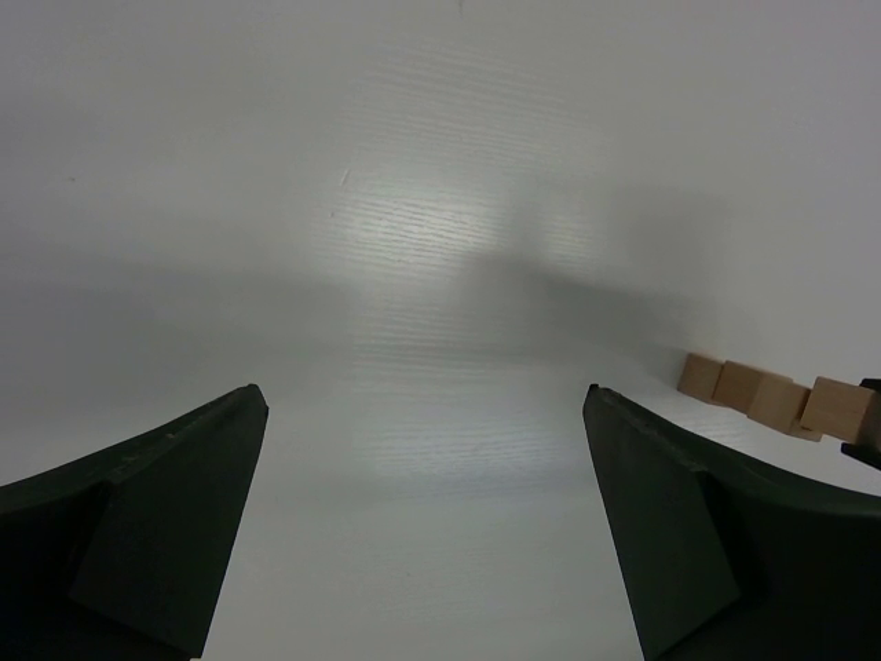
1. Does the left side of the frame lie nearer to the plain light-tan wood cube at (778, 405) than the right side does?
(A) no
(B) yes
(A)
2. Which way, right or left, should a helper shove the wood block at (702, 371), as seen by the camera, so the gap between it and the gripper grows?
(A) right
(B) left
(A)
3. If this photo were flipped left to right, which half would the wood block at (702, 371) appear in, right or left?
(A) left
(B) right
(A)
